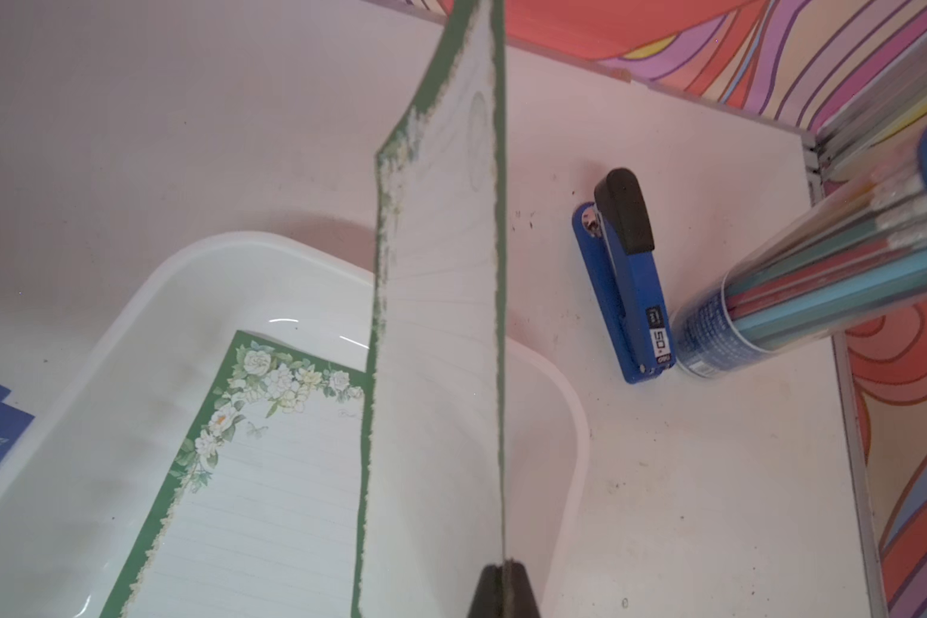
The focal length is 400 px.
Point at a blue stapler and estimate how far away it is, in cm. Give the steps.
Pixel: (631, 279)
Endpoints: (599, 182), (656, 376)
Apparent span = √((656 - 599)² + (376 - 182)²) = 202 px
Physical span ≈ 15.3 cm
Depth = focal length × physical span / apparent span = 400 × 15.3 / 202 = 30.3 cm
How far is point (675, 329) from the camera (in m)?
0.34
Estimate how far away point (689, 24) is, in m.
0.42
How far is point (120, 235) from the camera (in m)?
0.28
